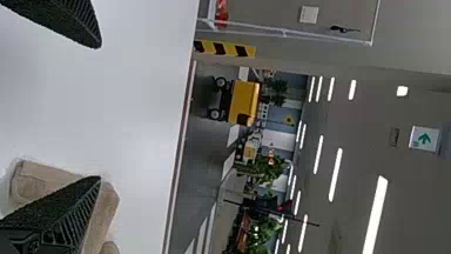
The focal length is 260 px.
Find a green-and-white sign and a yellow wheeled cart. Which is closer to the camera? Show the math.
Green-and-white sign: pixel (423, 139), depth ≈ 255.2 cm
Yellow wheeled cart: pixel (243, 102), depth ≈ 413.6 cm
Depths: 255.2 < 413.6
Closer to the camera: green-and-white sign
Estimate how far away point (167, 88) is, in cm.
57.5
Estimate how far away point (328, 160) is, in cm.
691.1
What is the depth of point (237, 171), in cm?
873.2
